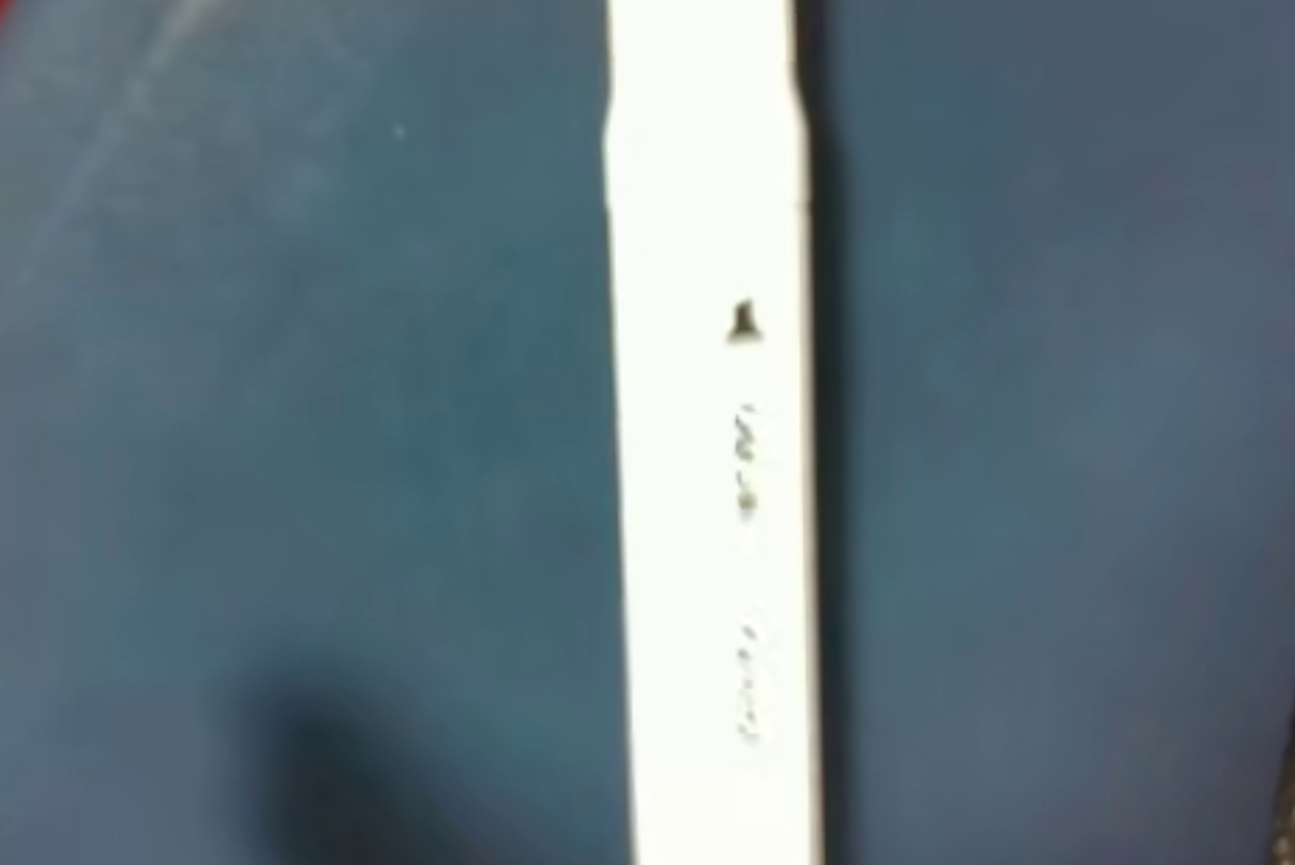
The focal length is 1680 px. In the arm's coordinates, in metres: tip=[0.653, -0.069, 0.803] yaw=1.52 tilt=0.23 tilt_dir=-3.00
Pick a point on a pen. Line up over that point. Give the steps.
Pen: pixel (711, 407)
Spot straight below the gripper: (617, 710)
Offset right in the image ~ 0.007 m
Offset up in the image ~ 0.027 m
Image right, in the arm's axes = (cos(yaw), sin(yaw)) = (cos(1.52), sin(1.52)) = (0.051, 0.999)
Image up, in the arm's axes = (-sin(yaw), cos(yaw)) = (-0.999, 0.051)
Move = offset right * image right + offset up * image up = 0.007 * (0.051, 0.999) + 0.027 * (-0.999, 0.051) = (-0.027, 0.008) m
Target = tip + move = (0.653, -0.069) + (-0.027, 0.008) = (0.626, -0.061) m
Length of the move = sqrt((-0.027)**2 + 0.008**2) = 0.028 m
Lined up already (within 0.02 m)? 0.028 >= 0.02, so no
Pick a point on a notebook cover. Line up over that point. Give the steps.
Notebook cover: pixel (281, 432)
Spot straight below the gripper: (617, 710)
Offset right in the image ~ -0.030 m
Offset up in the image ~ 0.021 m
Image right, in the arm's axes = (cos(yaw), sin(yaw)) = (cos(1.52), sin(1.52)) = (0.051, 0.999)
Image up, in the arm's axes = (-sin(yaw), cos(yaw)) = (-0.999, 0.051)
Move = offset right * image right + offset up * image up = -0.030 * (0.051, 0.999) + 0.021 * (-0.999, 0.051) = (-0.023, -0.029) m
Target = tip + move = (0.653, -0.069) + (-0.023, -0.029) = (0.630, -0.098) m
Length of the move = sqrt((-0.023)**2 + (-0.029)**2) = 0.037 m
Lined up already (within 0.02 m)? 0.037 >= 0.02, so no
